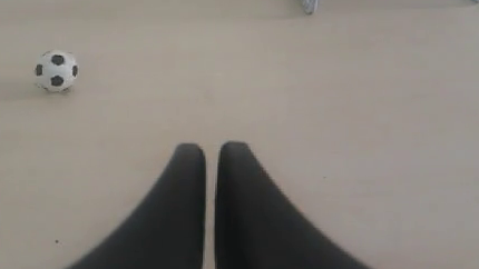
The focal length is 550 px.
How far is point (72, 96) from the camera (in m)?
0.473
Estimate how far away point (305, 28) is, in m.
0.577
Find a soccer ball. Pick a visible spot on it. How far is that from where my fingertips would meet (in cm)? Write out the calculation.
Where the fingertips would meet: at (220, 208), depth ≈ 12.0 cm
Soccer ball: at (55, 70), depth ≈ 47.1 cm
Forward = object depth − fingertip depth = 47.1 − 12.0 = 35.1 cm
Right of the fingertips ≈ -13.7 cm
Down from the fingertips ≈ -2.5 cm
Straight-line distance = √(forward² + right² + down²) = √(35.1² + (-13.7)² + (-2.5)²) = 37.8 cm
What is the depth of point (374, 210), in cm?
35.8
